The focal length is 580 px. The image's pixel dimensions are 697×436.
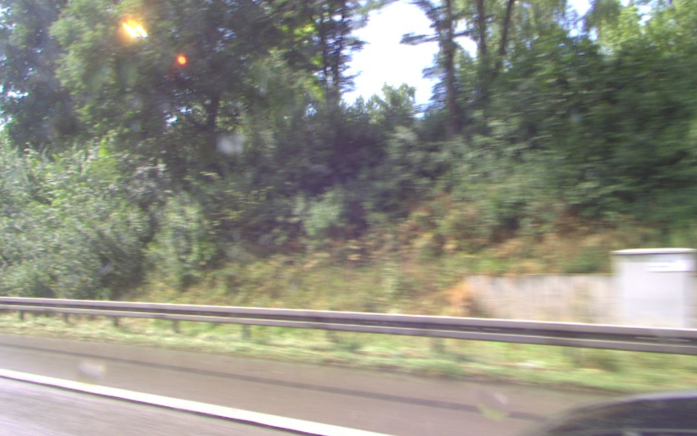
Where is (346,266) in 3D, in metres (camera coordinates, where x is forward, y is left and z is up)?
(14.78, 0.05, -1.19)

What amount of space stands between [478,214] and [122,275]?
36.3ft

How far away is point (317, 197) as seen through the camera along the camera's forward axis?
17.1 meters

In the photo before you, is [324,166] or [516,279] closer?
[516,279]

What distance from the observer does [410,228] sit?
1468cm

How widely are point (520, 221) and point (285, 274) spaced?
6000 millimetres

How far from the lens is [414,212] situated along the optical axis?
49.8ft

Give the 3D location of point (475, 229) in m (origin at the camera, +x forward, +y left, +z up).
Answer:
(13.52, -2.99, -0.27)

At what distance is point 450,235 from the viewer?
13.7 meters

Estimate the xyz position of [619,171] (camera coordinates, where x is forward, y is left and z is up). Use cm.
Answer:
(1227, -581, 97)

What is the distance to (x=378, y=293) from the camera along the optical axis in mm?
12999

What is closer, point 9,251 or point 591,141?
point 591,141

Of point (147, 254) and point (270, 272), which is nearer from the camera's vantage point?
point (270, 272)

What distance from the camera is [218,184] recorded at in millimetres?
18564

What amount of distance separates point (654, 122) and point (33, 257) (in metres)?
19.6

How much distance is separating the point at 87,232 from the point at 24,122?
1274 cm

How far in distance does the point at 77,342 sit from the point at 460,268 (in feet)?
26.5

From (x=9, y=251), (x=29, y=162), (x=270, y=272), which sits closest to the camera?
(x=270, y=272)

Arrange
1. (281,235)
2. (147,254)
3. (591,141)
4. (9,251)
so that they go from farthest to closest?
(9,251)
(147,254)
(281,235)
(591,141)

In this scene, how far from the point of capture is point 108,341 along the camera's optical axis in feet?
39.6

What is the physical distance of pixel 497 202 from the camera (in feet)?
43.7

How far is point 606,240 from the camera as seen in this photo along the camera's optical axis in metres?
11.2

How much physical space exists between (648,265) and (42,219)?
63.3 ft
